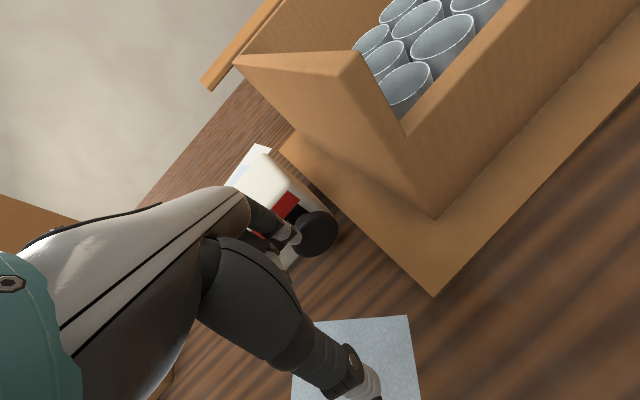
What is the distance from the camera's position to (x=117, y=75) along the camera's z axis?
1555mm

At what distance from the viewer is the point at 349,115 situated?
0.474 feet

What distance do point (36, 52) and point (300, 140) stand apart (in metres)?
1.97

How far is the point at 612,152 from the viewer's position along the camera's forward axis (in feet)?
0.55

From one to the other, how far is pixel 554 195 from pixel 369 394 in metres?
0.19

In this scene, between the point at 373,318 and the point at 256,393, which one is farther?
the point at 256,393

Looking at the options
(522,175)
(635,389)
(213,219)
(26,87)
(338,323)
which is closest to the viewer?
(213,219)

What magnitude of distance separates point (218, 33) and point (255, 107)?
140.5 cm

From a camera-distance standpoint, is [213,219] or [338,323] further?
[338,323]

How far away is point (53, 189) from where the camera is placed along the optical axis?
1.67 meters

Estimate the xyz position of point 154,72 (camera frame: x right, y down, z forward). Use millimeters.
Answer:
(-1131, -871, 1630)

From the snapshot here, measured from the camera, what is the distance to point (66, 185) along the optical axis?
5.562 ft

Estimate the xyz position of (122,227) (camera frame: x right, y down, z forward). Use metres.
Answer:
(-0.051, 0.007, 0.061)

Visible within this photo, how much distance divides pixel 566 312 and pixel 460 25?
239mm

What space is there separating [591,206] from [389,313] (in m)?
0.16

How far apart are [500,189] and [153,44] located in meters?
2.11

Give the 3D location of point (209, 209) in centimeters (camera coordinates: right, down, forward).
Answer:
(-4.3, 0.4, 9.4)

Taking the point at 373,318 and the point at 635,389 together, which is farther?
the point at 373,318

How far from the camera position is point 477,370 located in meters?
0.15

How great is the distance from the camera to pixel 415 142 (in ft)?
0.51

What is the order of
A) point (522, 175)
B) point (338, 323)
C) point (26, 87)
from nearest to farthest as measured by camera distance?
point (522, 175)
point (338, 323)
point (26, 87)

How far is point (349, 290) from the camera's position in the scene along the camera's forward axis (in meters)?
0.24

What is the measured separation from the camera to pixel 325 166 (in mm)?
353
